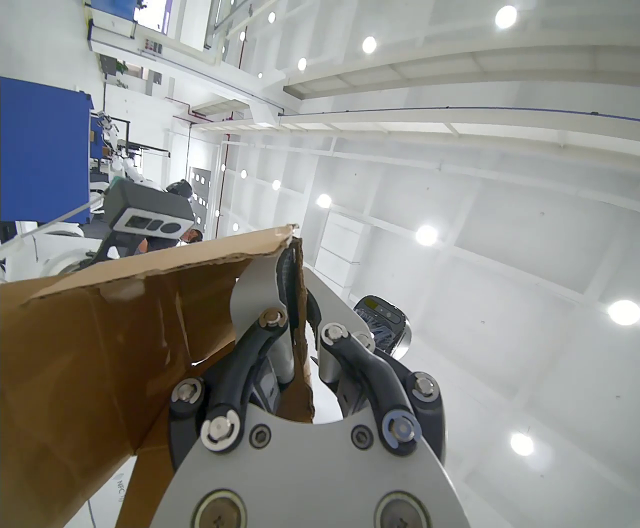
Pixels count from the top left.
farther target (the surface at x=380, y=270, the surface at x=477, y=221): the surface at x=380, y=270
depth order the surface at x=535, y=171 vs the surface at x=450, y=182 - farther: the surface at x=450, y=182
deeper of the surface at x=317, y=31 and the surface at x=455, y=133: the surface at x=317, y=31
